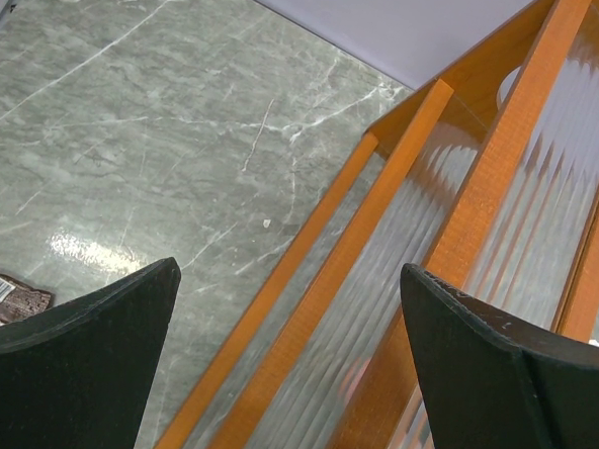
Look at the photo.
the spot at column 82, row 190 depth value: 398 mm.
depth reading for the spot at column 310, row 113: 510 mm.
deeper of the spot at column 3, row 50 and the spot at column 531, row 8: The spot at column 3, row 50.
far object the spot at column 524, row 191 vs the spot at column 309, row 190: The spot at column 309, row 190.
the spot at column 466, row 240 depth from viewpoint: 188 mm.
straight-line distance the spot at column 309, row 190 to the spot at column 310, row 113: 103 mm.
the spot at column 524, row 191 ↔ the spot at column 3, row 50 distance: 484 mm.
